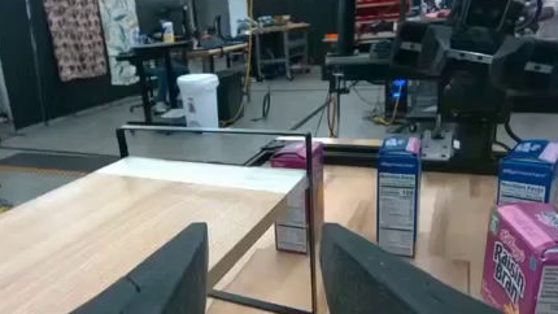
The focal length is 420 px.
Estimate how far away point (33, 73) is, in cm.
504.0
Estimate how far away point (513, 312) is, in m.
0.281
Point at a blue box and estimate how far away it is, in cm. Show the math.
Location: (400, 161)
Endpoints: (378, 195), (418, 196)
Span in pixels = √((418 − 378)² + (196 − 195)²) = 40 px
Real span ≈ 4.1 cm
Distance from the camera = focal length × real span ÷ span in pixels = 420 × 4.1 ÷ 40 = 43.0 cm
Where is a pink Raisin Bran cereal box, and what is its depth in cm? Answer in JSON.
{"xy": [548, 267], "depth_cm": 24.6}
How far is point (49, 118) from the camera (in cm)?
528.8
